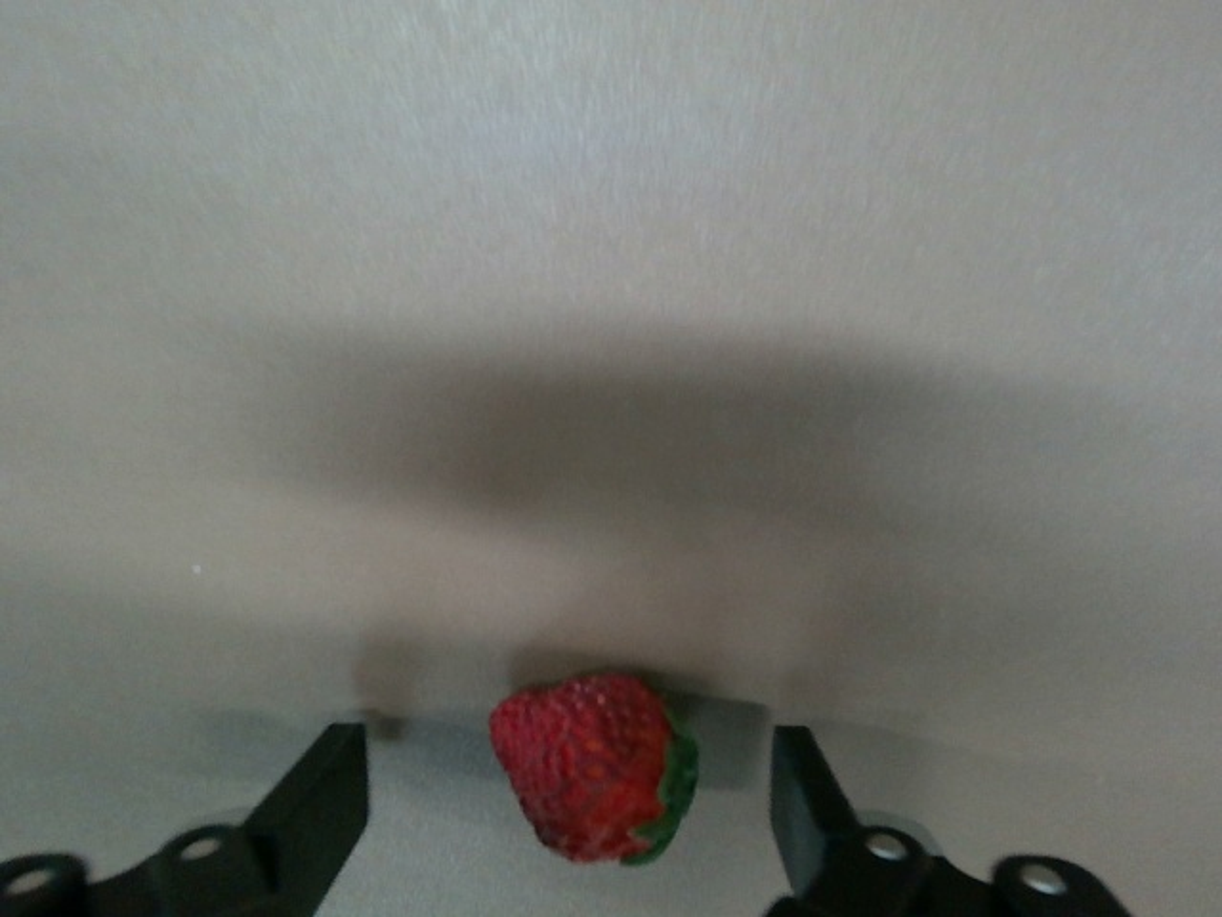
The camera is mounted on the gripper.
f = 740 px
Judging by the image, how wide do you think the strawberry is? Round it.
Around 0.03 meters, I'd say.
